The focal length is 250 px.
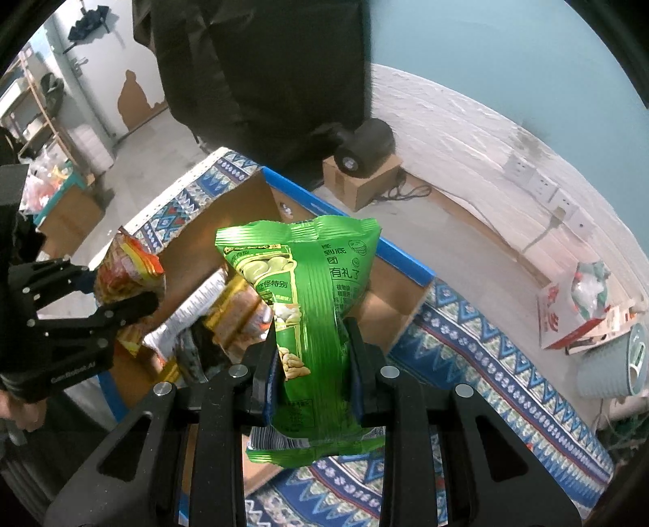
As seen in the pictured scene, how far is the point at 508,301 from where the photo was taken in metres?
0.61

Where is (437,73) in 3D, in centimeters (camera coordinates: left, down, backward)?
(-33.9, -51.8, -48.1)

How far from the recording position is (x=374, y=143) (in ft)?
2.35

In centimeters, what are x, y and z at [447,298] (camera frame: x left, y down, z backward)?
(-15.9, 4.4, -26.7)

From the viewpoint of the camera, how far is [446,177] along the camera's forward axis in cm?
72.7

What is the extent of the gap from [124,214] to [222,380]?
1.39 m

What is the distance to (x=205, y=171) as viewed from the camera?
1.483 ft

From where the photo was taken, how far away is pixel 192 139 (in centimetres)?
125.1

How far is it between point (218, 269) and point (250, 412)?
271mm

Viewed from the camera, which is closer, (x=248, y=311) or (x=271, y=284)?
(x=271, y=284)

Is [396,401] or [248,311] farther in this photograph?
[248,311]

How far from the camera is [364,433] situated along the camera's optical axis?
0.09m

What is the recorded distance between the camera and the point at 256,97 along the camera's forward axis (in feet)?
1.60

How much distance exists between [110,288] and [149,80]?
2425 mm

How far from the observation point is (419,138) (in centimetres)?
70.0

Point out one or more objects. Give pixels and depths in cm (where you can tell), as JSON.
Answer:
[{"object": "small carton", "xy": [365, 188], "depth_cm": 76.0}, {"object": "pale bin", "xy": [617, 365]}]

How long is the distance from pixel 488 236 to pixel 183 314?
0.89 meters

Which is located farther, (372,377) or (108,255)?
(108,255)
